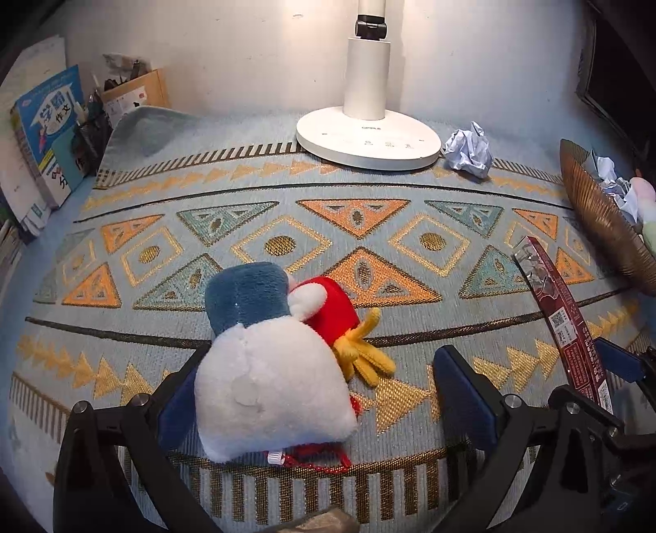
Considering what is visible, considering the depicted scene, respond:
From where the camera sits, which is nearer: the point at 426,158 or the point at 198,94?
the point at 426,158

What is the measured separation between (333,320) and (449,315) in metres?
0.065

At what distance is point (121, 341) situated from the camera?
0.109 metres

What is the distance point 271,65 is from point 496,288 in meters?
0.350

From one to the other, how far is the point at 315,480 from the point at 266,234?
0.140m

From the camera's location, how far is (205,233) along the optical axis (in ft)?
0.521

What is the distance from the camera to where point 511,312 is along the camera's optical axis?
0.123m

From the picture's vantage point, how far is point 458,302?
0.128m

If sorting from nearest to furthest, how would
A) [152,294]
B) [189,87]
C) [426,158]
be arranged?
[152,294], [426,158], [189,87]

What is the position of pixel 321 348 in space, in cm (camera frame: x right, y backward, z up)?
(-0.1, -8.3, -2.5)

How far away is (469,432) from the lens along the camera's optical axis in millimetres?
67

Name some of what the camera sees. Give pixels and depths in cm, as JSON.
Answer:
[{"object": "plush toy", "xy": [273, 376], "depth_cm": 7.1}, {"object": "crumpled paper ball", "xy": [470, 150], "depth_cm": 18.8}]

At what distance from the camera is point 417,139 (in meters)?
0.218

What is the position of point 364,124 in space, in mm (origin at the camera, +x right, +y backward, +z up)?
(42, -235, 161)

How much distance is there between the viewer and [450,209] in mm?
177

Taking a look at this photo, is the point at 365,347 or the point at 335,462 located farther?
the point at 365,347

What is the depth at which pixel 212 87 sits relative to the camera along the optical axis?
0.252 metres

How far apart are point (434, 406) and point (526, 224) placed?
7.32 inches
